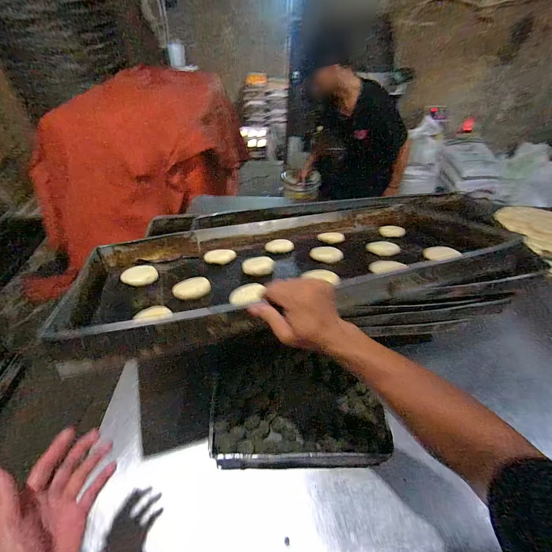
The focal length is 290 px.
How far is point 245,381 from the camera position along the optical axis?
67.0cm

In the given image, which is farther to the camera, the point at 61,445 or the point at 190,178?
the point at 190,178

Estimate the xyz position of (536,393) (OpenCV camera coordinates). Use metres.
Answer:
(0.601, 0.271, 0.680)

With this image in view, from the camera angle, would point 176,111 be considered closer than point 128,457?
No

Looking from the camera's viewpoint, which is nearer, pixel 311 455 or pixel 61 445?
pixel 61 445

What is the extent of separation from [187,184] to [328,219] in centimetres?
125.1

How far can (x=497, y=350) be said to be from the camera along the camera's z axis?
735 mm

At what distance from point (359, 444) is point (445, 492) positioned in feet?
0.557

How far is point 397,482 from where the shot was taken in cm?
57.7

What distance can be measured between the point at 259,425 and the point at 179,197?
152.0 cm

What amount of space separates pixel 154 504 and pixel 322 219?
28.82 inches

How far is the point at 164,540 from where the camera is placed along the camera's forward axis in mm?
519

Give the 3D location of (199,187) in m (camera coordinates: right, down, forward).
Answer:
(-0.482, -0.557, 1.853)

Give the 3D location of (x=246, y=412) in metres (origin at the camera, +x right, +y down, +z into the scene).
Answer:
(-0.064, 0.294, 0.632)

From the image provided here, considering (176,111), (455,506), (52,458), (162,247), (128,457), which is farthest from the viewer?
(176,111)

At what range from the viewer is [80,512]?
0.349m

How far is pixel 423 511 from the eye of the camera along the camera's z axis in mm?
544

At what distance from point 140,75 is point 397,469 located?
265.1 cm

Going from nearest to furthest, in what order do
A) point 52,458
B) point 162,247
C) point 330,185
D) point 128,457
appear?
1. point 52,458
2. point 128,457
3. point 162,247
4. point 330,185

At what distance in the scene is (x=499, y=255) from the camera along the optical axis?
2.006 ft

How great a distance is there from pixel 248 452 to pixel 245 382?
14.5 cm

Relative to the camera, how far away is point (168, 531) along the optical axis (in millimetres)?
530

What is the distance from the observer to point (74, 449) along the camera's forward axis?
0.378 metres
